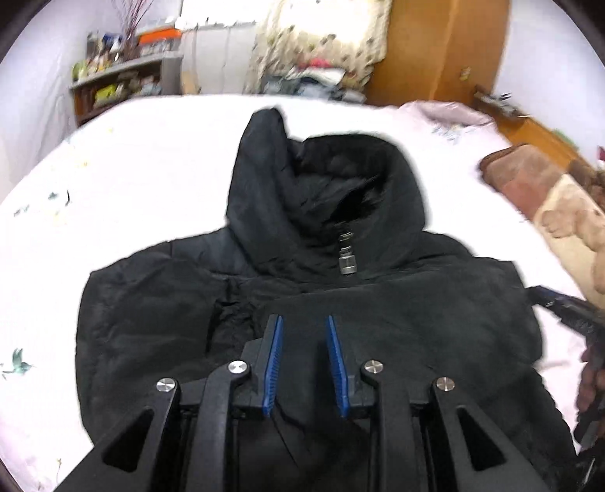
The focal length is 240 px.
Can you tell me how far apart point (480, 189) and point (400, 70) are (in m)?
1.178

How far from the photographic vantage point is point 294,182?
0.281 metres

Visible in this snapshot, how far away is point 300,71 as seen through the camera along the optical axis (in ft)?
4.222

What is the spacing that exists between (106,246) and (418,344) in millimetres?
331

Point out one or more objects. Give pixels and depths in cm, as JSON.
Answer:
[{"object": "black padded hooded jacket", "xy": [306, 303], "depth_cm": 15.6}]

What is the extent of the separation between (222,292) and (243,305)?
0.020m

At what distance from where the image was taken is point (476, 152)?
2.562ft

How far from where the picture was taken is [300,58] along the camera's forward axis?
1358mm

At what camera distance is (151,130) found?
466 millimetres

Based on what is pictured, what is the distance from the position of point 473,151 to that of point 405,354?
1062mm

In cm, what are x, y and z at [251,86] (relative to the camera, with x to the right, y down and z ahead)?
(-34.6, -110.5, 136.5)

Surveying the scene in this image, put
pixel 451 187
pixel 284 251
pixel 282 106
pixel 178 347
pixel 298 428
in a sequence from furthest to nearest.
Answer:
pixel 282 106, pixel 451 187, pixel 284 251, pixel 178 347, pixel 298 428

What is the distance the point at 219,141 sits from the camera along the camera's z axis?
17.72 inches

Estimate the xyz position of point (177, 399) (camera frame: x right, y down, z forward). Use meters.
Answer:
(-0.040, 0.049, 0.058)

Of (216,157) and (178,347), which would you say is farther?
(216,157)

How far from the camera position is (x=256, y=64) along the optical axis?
4.121ft

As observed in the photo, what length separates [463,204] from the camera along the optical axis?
0.454m

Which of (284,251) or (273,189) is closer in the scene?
(284,251)
